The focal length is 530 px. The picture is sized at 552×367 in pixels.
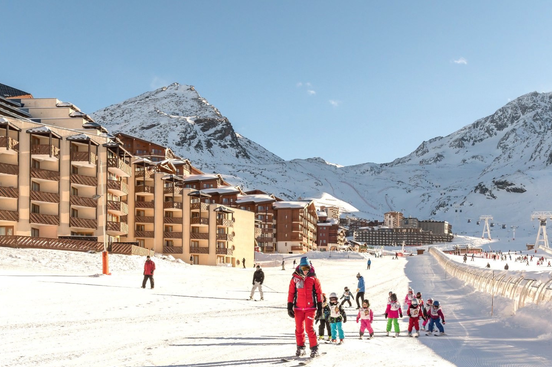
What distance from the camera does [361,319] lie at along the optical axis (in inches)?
577

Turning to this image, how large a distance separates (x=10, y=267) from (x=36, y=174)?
12.9 m

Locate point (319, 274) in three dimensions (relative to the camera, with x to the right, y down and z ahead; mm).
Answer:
(4448, 9267, 53980)

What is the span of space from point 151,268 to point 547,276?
17129mm

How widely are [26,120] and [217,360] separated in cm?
4208

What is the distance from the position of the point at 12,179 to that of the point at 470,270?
115ft

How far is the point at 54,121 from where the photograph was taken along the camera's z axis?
2127 inches

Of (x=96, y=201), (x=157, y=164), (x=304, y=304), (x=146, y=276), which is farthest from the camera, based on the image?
(x=157, y=164)

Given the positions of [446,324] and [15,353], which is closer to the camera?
[15,353]

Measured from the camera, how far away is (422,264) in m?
78.8

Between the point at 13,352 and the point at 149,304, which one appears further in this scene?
the point at 149,304

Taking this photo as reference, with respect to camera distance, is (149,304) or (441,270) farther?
(441,270)

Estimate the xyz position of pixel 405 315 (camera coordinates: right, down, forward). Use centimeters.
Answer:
(526, 537, 2159)

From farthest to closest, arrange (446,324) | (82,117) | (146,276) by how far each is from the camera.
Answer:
1. (82,117)
2. (146,276)
3. (446,324)

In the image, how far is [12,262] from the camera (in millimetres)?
32670

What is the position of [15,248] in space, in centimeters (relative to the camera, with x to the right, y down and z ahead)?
(-1764, 439, 3592)

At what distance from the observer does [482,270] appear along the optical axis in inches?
1263

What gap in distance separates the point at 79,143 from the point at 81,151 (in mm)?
832

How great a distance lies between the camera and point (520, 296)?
65.9ft

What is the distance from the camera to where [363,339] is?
14.7 metres

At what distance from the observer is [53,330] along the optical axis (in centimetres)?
1424

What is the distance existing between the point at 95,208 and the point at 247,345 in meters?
37.6

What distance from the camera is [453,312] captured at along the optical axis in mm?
23584
